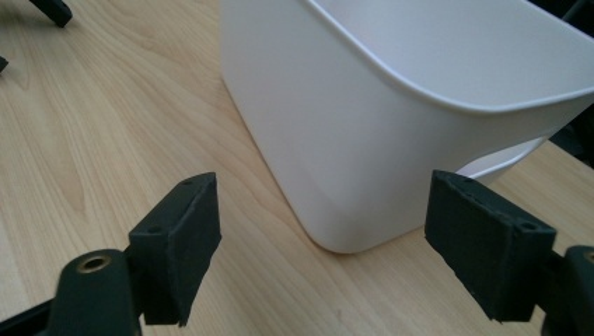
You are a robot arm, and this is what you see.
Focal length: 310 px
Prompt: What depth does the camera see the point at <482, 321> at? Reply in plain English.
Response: It's 21.5 cm away.

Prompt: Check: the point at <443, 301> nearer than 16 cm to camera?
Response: No.

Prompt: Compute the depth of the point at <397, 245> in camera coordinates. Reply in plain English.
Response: 24.0 cm or so.

